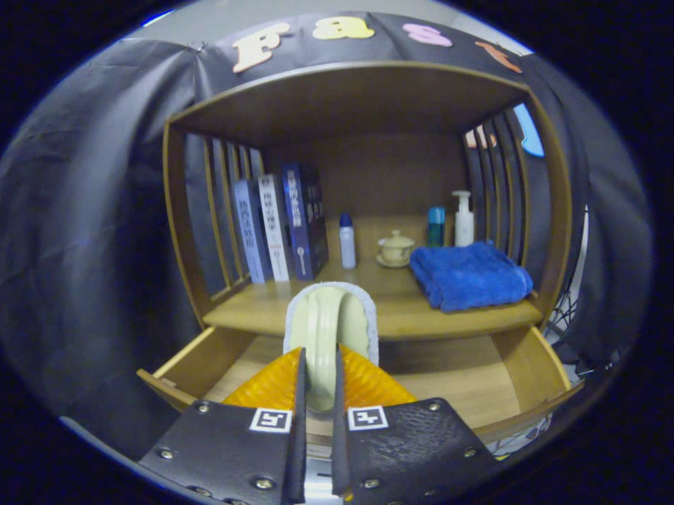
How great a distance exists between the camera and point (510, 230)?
12.85 inches

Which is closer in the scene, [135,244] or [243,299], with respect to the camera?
[243,299]

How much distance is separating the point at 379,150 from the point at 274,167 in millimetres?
288

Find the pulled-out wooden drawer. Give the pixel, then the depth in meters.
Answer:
(485, 382), 0.247 meters

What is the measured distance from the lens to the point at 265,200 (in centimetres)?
43.8

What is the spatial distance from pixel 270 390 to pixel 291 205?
39.4 centimetres

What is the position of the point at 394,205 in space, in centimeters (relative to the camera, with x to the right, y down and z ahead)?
(14.6, -13.8, 56.3)

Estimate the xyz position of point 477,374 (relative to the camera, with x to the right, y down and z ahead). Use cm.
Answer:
(23.4, 22.3, 27.0)

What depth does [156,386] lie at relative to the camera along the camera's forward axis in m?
0.16

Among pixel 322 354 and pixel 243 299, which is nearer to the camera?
pixel 322 354

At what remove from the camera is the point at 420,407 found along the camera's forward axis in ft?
0.21

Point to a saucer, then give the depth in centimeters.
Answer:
[387, 265], 50.0 centimeters

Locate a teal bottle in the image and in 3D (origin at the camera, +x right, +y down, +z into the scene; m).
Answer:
[435,226], at (0.214, -0.065, 0.466)

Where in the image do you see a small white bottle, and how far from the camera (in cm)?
(347, 242), 50.3 cm

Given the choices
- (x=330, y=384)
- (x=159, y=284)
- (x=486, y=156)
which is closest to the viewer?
(x=330, y=384)

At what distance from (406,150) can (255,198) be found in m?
0.39

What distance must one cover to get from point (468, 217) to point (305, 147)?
1.486ft

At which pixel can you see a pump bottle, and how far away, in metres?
(463, 219), 0.454 metres

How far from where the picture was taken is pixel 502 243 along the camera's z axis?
0.36 m

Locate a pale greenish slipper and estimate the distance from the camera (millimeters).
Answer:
(331, 322), 149 millimeters

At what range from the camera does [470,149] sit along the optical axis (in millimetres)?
455

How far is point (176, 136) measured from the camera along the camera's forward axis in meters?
0.25

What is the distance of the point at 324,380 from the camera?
0.12 metres
